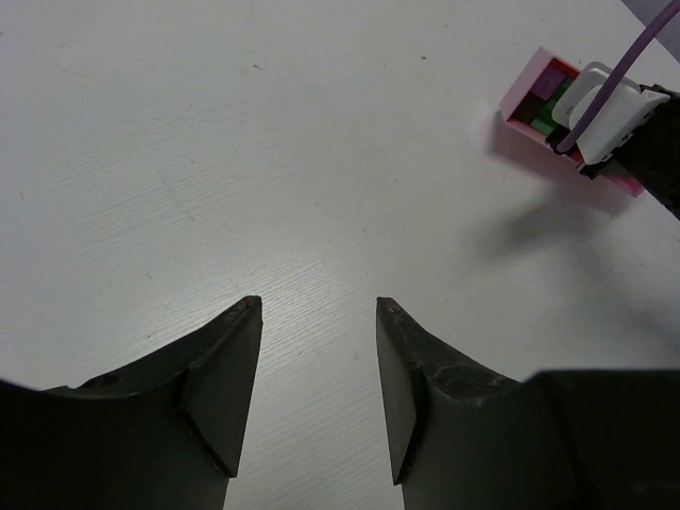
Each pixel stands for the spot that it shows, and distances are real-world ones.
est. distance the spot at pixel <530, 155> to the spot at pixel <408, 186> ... 166 millimetres
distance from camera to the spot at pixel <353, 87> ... 472 millimetres
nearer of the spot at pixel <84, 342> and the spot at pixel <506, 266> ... the spot at pixel <84, 342>
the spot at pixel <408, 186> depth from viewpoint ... 437 millimetres
